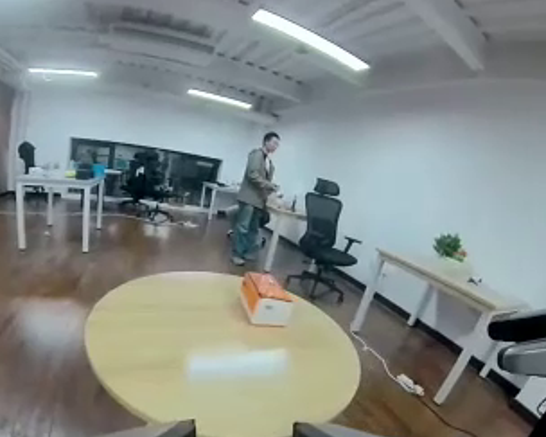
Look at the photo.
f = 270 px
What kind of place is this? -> It looks like an office with white walls, desks and a dark wood-look floor.
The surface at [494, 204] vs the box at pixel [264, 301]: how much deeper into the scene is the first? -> 1.6 metres
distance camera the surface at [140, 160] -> 4.8 metres
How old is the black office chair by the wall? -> Can't tell the chair's age from a photo.
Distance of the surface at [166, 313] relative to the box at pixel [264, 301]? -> 0.2 metres
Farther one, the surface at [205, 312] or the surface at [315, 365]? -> the surface at [205, 312]
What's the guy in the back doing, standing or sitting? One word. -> Standing
